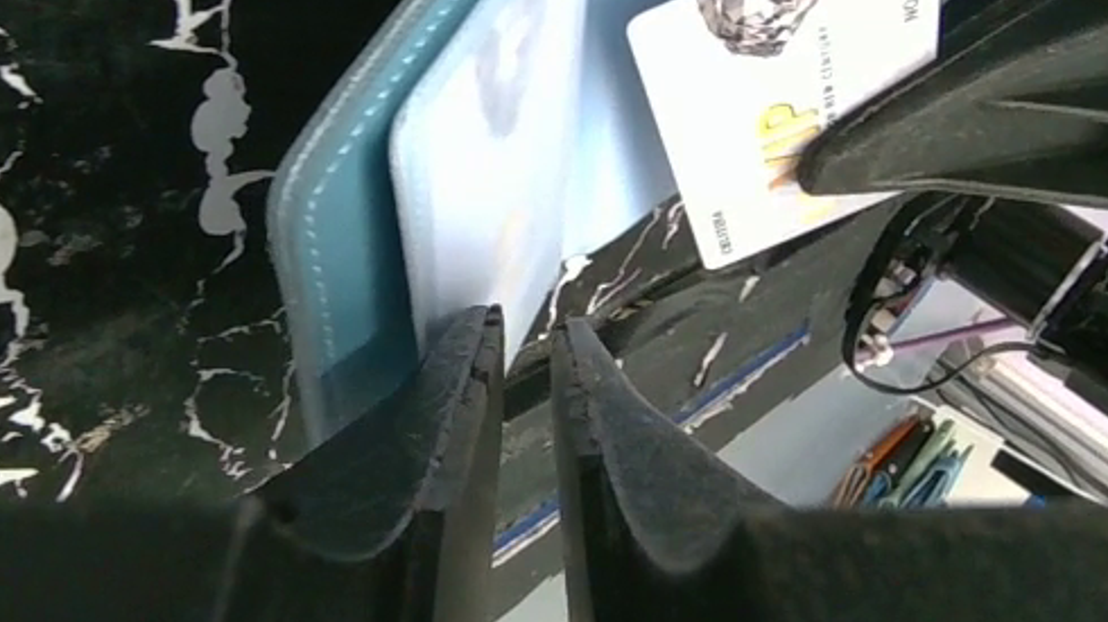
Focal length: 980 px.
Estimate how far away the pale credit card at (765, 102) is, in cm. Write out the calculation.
Real size ≈ 5.3 cm
Opposite edges: (666, 144), (936, 32)
Size in pixels = √((936 - 666)² + (144 - 32)²) = 292 px
Distance = focal length · real size / size in pixels = 980 · 5.3 / 292 = 17.8 cm
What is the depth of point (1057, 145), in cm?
20.5
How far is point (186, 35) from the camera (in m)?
0.121
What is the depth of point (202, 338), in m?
0.155
